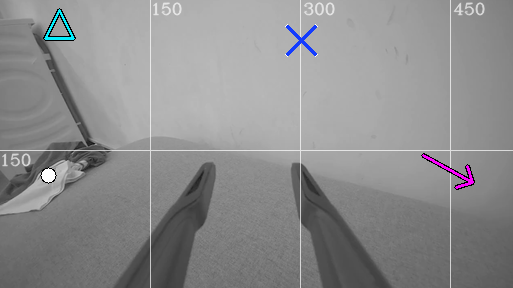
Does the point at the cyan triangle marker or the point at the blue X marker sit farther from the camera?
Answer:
point at the cyan triangle marker
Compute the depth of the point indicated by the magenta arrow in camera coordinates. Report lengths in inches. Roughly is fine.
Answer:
13
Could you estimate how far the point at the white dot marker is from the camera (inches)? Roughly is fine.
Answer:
16
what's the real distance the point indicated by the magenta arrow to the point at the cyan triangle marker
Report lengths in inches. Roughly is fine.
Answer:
67
